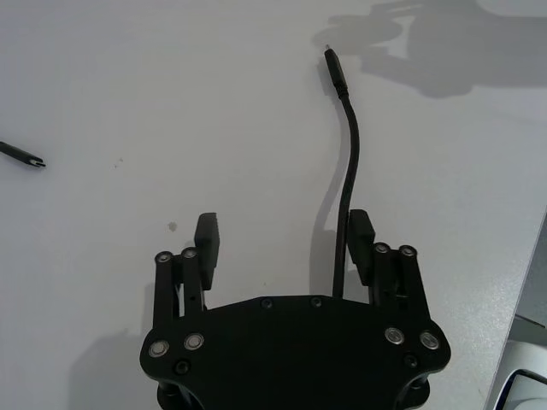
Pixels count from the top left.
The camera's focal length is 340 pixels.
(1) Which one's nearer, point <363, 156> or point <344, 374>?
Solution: Point <344, 374>
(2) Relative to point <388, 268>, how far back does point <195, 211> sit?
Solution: Around 0.053 meters
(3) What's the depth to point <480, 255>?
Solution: Around 0.177 meters
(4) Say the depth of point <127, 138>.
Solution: Around 0.217 meters
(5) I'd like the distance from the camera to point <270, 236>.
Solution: Around 0.186 meters
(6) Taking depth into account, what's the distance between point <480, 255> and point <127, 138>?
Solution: Around 0.220 meters
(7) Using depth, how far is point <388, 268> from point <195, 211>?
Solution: Around 0.110 meters
